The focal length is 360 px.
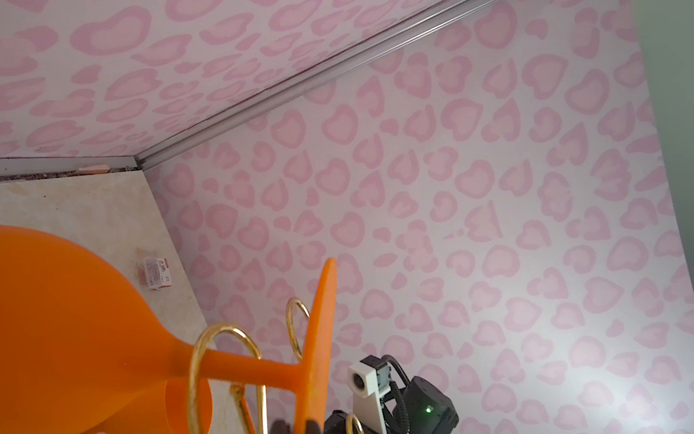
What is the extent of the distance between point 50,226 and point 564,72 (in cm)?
87.2

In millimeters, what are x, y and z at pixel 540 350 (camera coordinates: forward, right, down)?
(825, 398, 265)

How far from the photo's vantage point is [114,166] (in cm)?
62.1

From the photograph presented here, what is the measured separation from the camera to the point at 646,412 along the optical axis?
0.840 metres

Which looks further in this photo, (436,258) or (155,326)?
(436,258)

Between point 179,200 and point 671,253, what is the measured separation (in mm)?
992

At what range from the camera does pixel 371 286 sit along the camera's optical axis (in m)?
0.800

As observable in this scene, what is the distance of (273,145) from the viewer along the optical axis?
744mm

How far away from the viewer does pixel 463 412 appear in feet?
2.765

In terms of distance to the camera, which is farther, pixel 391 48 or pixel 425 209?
pixel 425 209

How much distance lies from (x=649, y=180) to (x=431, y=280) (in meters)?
0.426

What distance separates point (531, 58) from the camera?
727 mm

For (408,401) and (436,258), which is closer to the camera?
(408,401)

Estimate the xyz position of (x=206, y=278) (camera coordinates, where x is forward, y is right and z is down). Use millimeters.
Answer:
(789, -326, 131)

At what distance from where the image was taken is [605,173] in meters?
0.770

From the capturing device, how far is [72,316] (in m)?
0.105

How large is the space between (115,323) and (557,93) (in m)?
0.812

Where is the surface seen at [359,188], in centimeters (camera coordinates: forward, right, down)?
(76.3, 1.9, -5.3)

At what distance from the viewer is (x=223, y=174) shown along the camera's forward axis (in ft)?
2.468

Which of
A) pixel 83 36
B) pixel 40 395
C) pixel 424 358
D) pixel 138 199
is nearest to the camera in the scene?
pixel 40 395

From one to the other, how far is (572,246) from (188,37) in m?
0.774

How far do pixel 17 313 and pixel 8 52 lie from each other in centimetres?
27.6

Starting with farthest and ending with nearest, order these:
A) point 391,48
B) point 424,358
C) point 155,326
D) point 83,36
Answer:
1. point 424,358
2. point 391,48
3. point 83,36
4. point 155,326
